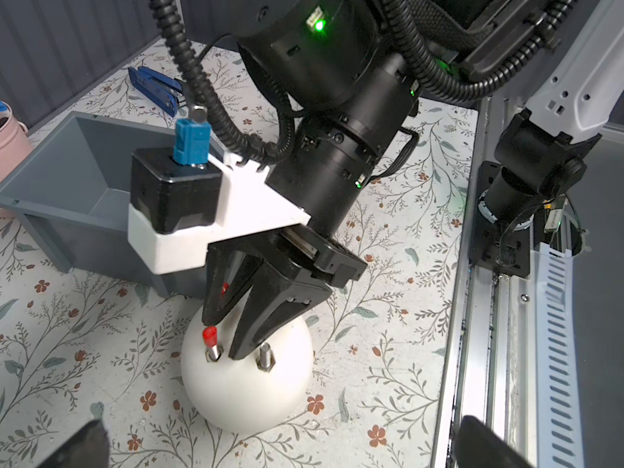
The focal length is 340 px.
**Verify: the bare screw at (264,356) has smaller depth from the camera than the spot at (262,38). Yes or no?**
No.

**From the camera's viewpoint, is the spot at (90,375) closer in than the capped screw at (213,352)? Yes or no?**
No.

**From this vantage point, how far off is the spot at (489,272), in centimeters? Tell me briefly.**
Approximately 47.4 cm.

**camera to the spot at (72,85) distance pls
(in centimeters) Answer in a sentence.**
The camera is 63.4 cm from the spot at (72,85).

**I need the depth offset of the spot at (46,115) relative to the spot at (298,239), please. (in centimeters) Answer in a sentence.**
The spot at (46,115) is 39.7 cm farther back.

